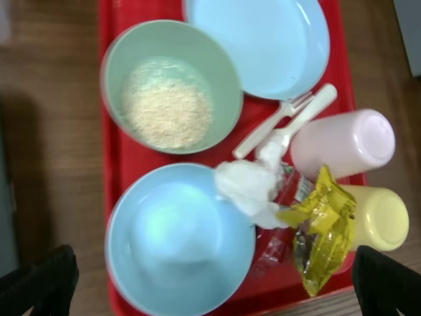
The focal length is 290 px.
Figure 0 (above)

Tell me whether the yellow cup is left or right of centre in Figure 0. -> Right.
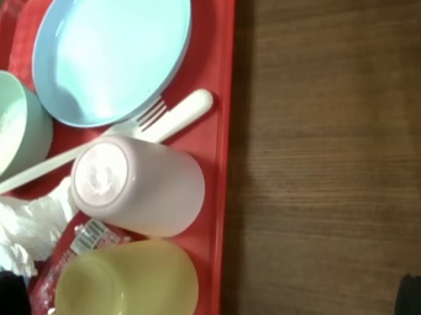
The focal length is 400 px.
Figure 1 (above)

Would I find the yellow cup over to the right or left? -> Left.
